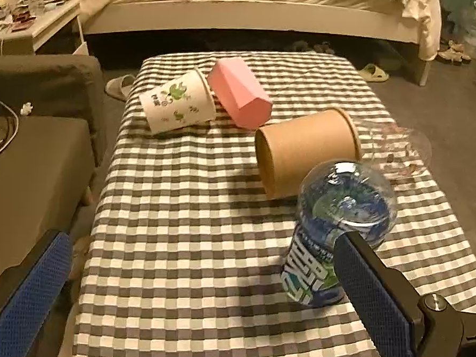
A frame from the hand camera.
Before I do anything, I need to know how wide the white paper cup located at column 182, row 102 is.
Close to 5.7 cm.
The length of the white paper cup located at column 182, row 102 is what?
I make the white paper cup located at column 182, row 102 about 8.1 cm.
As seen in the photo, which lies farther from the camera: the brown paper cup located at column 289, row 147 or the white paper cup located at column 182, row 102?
That's the white paper cup.
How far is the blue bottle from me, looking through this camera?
About 19.1 cm from the camera.
